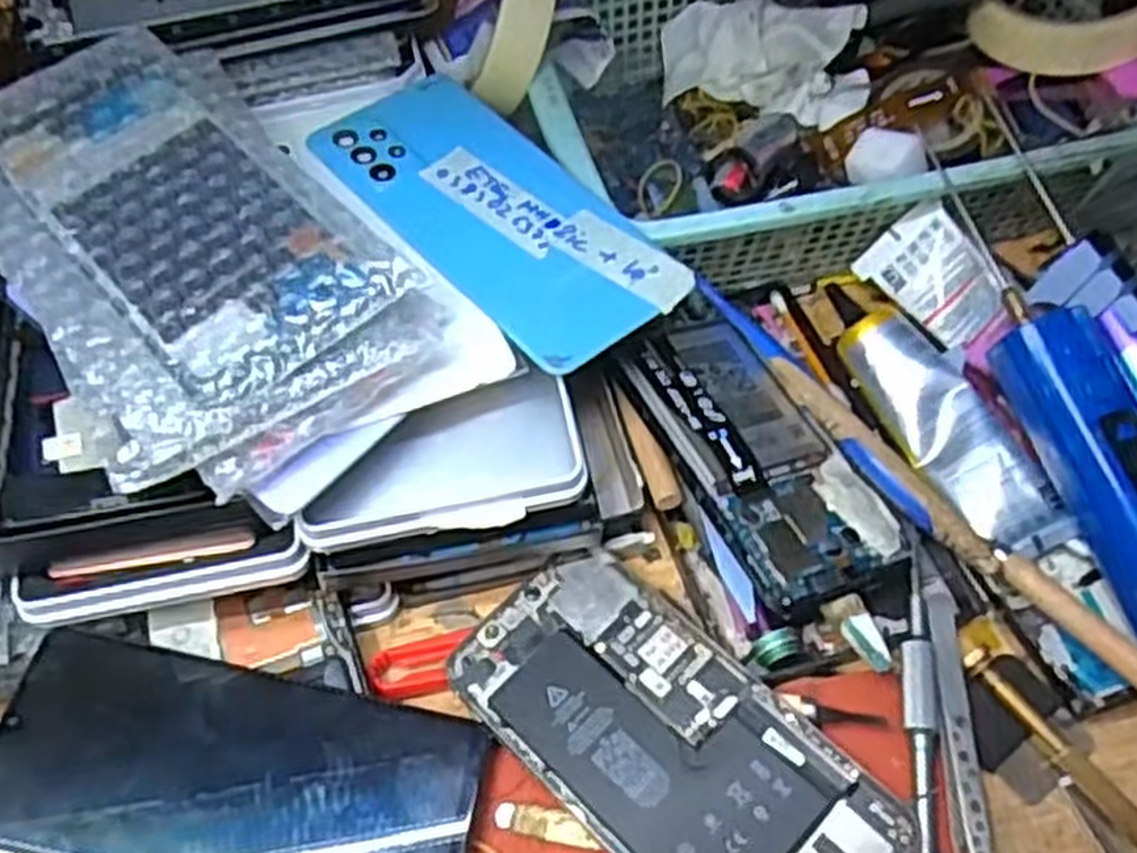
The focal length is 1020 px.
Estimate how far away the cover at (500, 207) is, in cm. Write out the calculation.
Edges: (377, 99), (632, 334)
Actual size ≈ 13.5 cm
Size in the image = sqrt((632 - 377)^2 + (334 - 99)^2) = 347 px
Distance from the camera = focal length * actual size / size in the image = 1020 * 13.5 / 347 = 39.7 cm
